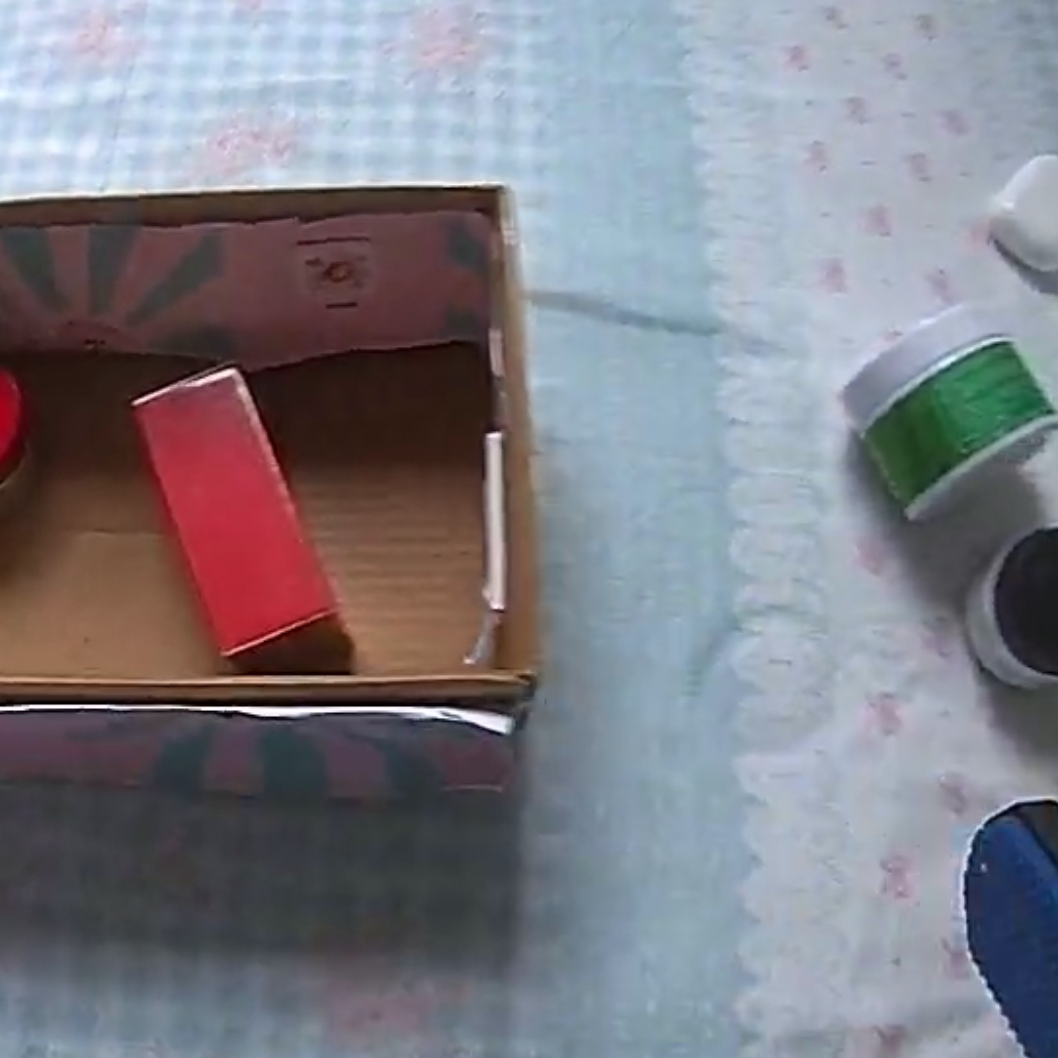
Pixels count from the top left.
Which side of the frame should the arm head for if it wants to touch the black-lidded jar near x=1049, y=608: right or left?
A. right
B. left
A

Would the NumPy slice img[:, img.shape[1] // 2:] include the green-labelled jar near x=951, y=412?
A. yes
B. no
A

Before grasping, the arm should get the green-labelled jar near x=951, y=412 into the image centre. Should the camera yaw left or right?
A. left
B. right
B

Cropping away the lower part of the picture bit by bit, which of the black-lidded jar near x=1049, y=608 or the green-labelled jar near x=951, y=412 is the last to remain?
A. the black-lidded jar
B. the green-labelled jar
B

